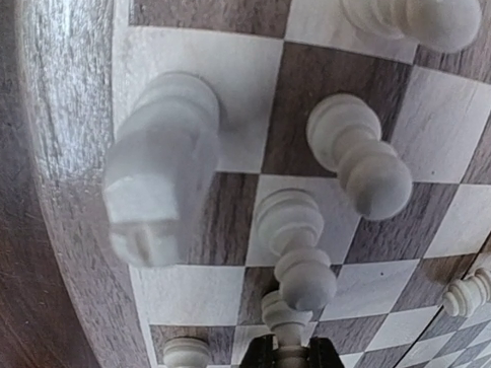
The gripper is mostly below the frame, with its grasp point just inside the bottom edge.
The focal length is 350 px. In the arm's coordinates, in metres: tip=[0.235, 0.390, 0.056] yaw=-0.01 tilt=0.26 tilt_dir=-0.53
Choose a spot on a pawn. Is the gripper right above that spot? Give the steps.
Pawn: at (394, 1)
Going straight down, the gripper lands at: (291, 354)
Gap right in the picture: about 0.017 m
Gap up in the picture: about 0.091 m
Picture right, in the arm's axes = (cos(yaw), sin(yaw)) = (cos(-0.01), sin(-0.01)) = (1.000, -0.010)
Picture up, in the arm's axes = (-sin(yaw), cos(yaw)) = (0.010, 1.000)
Move = gap right * picture right + gap up * picture up = 0.017 * (1.000, -0.010) + 0.091 * (0.010, 1.000) = (0.018, 0.091) m
Target = tip + move = (0.235, 0.390) + (0.018, 0.091) = (0.253, 0.481) m
Length of the move = sqrt(0.018^2 + 0.091^2) = 0.093 m
Lined up (within 0.02 m)? 0.093 >= 0.02, so no
